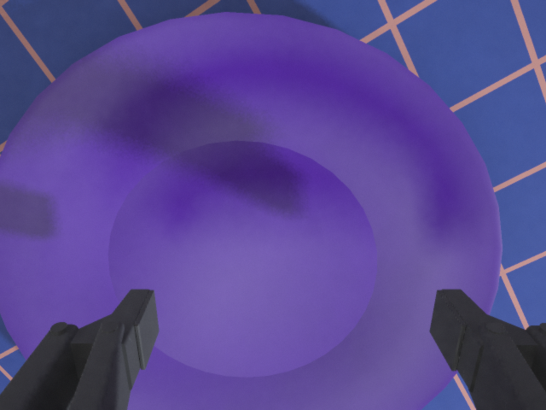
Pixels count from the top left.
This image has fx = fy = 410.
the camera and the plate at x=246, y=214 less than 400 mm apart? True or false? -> true
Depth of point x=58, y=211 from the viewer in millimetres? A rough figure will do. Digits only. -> 163
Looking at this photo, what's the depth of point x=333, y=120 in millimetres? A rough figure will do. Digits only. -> 153
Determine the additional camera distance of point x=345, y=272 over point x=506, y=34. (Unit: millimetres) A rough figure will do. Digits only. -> 31
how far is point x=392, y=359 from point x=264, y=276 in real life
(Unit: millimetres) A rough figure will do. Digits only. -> 72
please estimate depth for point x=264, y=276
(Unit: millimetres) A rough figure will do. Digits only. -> 184
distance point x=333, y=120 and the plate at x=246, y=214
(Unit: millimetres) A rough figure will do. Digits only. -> 53
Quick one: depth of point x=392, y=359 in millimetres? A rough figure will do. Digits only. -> 192
